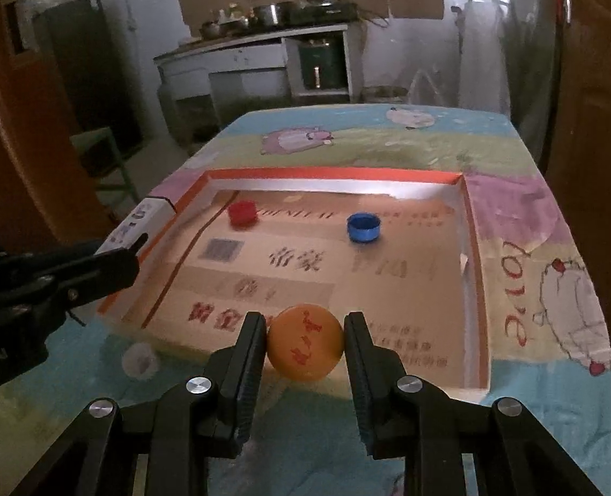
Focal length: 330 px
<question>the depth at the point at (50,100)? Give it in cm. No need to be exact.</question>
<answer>It's 26 centimeters away.</answer>
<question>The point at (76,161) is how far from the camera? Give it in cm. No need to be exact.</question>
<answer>About 32 centimeters from the camera.</answer>
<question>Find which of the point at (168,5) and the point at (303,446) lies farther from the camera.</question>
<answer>Looks like the point at (168,5).</answer>
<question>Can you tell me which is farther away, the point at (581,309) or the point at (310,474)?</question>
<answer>The point at (581,309), it's more distant.</answer>
